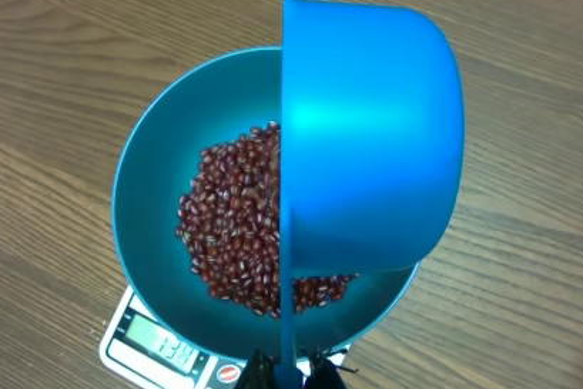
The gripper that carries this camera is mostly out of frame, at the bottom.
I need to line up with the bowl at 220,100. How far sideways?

5.3 centimeters to the left.

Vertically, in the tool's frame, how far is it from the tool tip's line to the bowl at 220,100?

1.5 centimeters up.

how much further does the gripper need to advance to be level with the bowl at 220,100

21.5 centimeters.

